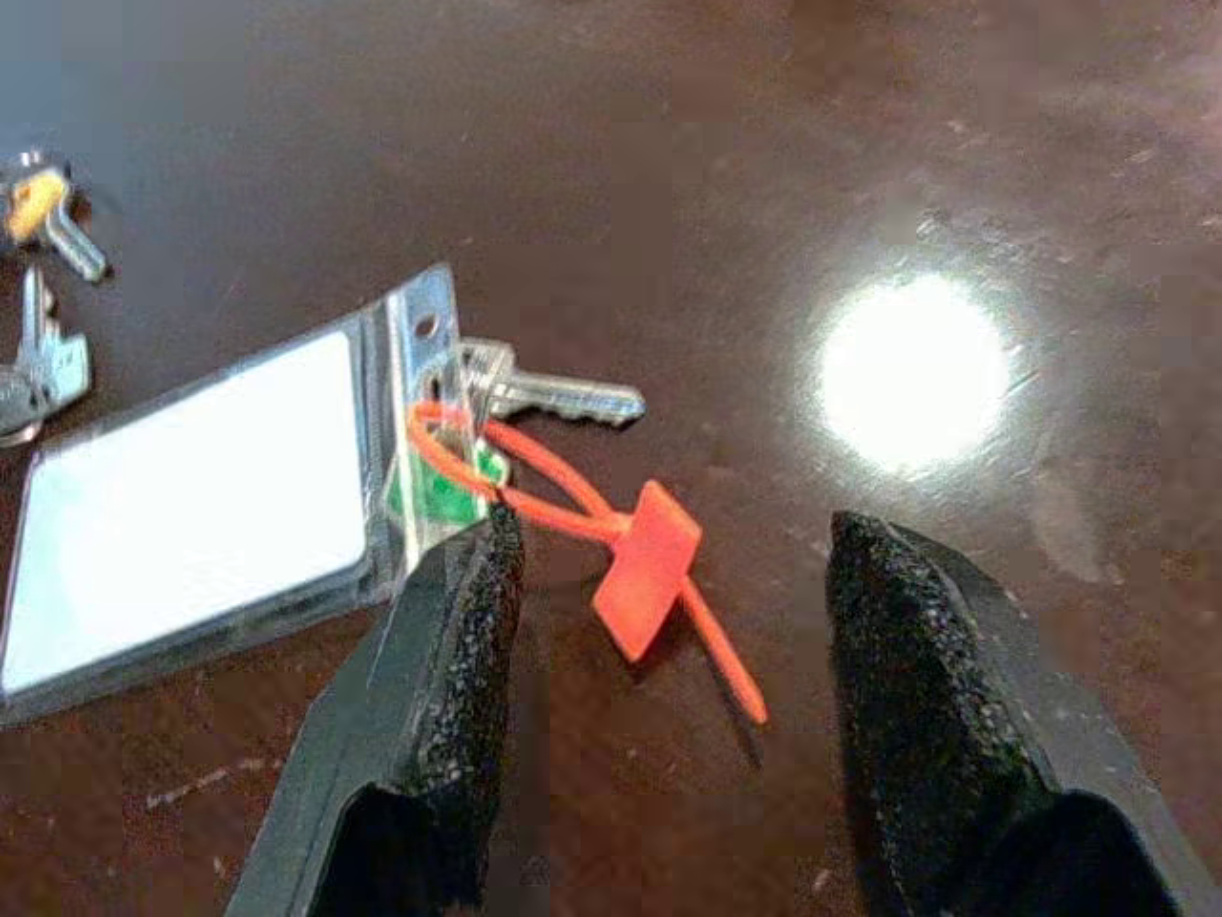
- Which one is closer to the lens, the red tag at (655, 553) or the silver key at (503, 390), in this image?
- The red tag.
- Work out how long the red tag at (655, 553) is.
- 0.023 m.
